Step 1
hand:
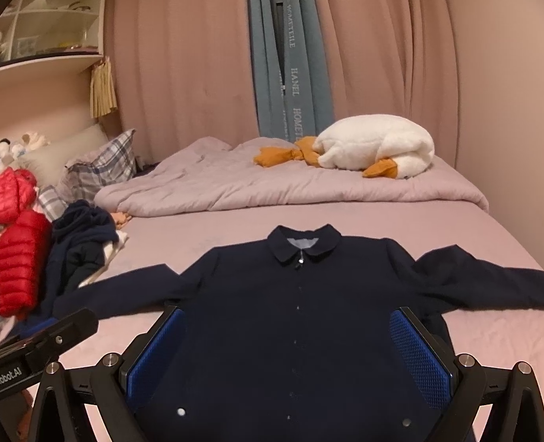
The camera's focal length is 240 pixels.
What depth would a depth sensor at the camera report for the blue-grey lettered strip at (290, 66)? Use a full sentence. Along the camera's viewing axis, the blue-grey lettered strip at (290, 66) is 122.2 cm out.
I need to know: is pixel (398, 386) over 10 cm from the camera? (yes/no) yes
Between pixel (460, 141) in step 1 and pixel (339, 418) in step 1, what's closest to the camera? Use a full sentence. Looking at pixel (460, 141) in step 1 and pixel (339, 418) in step 1, the camera sits closer to pixel (339, 418) in step 1.
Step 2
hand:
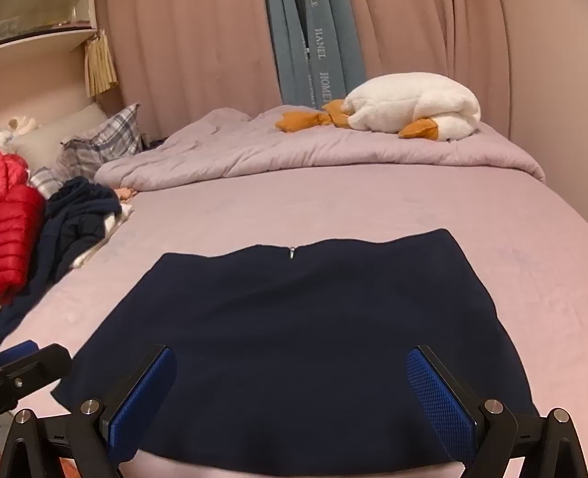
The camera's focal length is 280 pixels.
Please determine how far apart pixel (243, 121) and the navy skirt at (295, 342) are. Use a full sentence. The Euclidean distance from pixel (243, 121) to the navy skirt at (295, 342) measures 139.3 cm.
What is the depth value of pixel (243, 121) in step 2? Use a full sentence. From where the picture was taken, pixel (243, 121) in step 2 is about 142.8 cm away.
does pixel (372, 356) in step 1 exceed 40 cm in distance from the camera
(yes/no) no
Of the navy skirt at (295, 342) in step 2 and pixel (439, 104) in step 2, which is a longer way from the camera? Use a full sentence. For the navy skirt at (295, 342) in step 2 versus pixel (439, 104) in step 2, the deeper object is pixel (439, 104) in step 2.
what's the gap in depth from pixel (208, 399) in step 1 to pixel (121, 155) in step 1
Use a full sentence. Along the depth axis, pixel (121, 155) in step 1 lies beyond pixel (208, 399) in step 1 by 91.8 cm.
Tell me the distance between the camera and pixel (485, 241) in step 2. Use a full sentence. The depth at pixel (485, 241) in step 2 is 40.7 cm.
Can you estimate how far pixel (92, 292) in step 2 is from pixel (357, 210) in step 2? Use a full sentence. The vector from pixel (357, 210) in step 2 to pixel (92, 292) in step 2 has a length of 57.8 cm.
